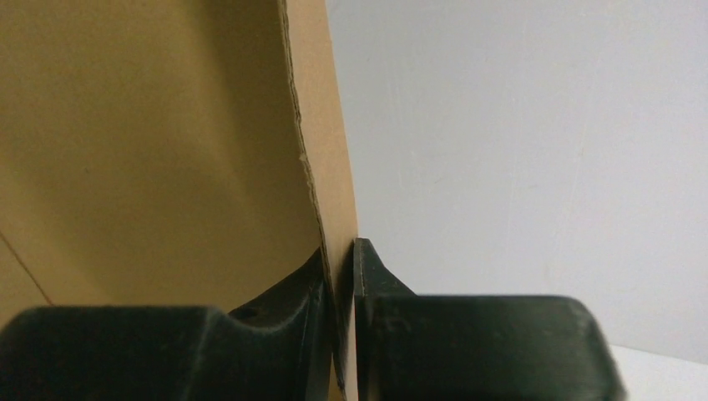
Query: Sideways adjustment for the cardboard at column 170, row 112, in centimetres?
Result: left by 7.8
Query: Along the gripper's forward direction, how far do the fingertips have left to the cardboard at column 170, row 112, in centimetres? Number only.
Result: 4.9
